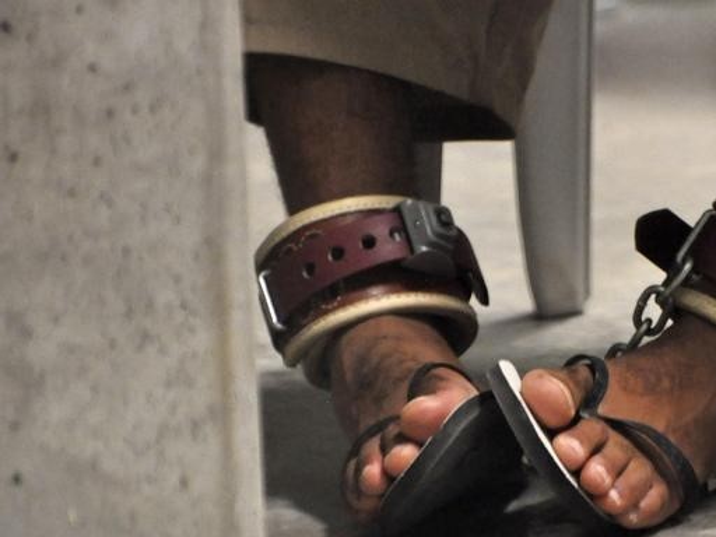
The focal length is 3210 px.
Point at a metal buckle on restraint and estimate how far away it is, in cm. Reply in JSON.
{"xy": [430, 237], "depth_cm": 196.9}
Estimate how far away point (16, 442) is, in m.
1.383
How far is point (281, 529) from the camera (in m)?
1.933
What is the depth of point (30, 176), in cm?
136.5
